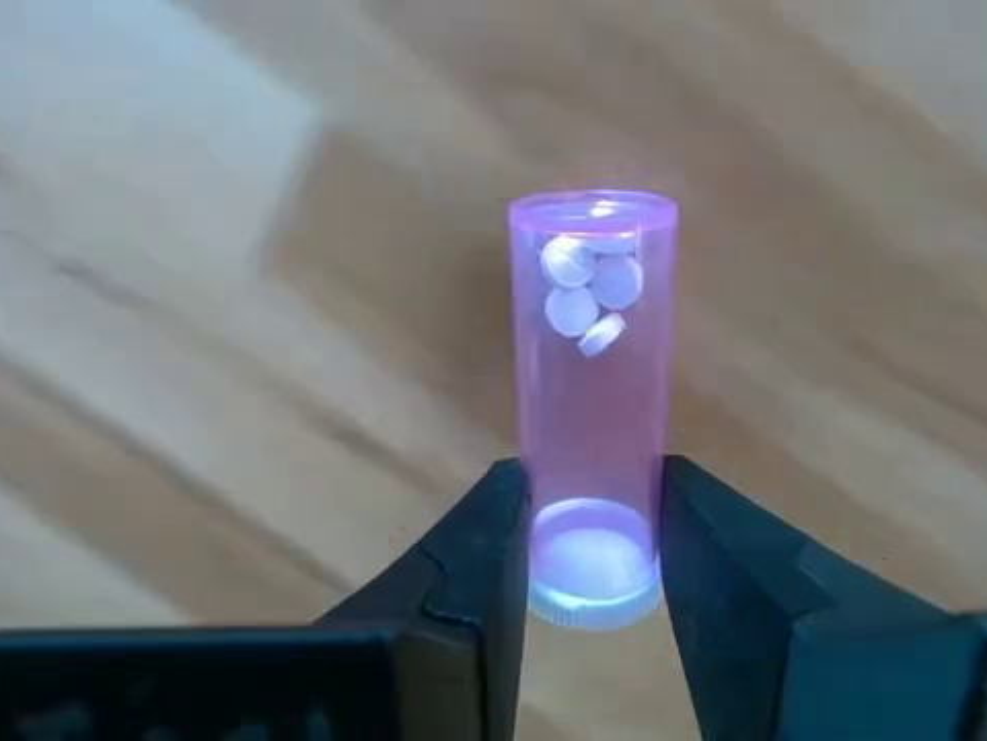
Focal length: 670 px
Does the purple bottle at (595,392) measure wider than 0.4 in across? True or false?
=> true
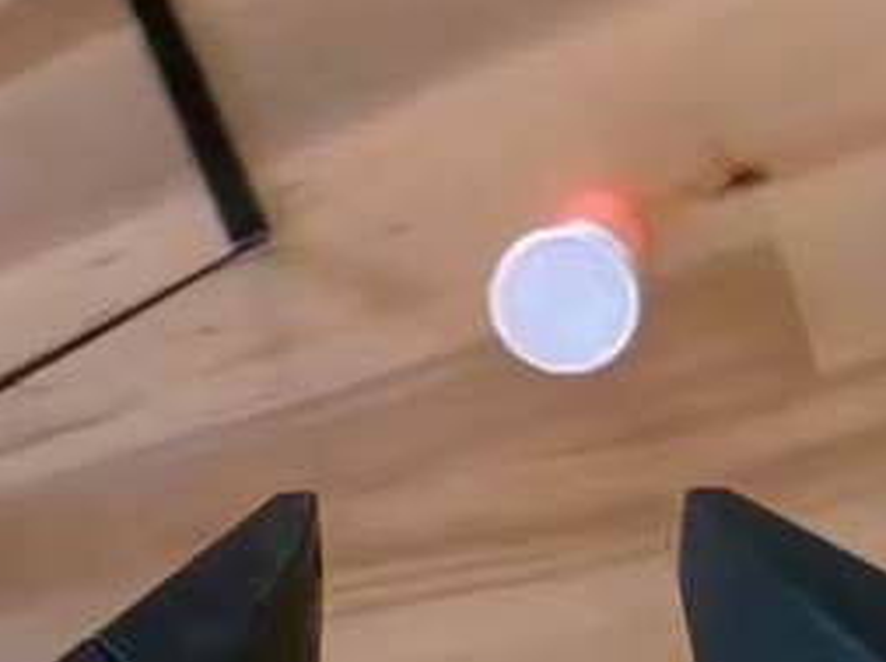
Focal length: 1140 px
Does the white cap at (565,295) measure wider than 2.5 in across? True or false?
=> false
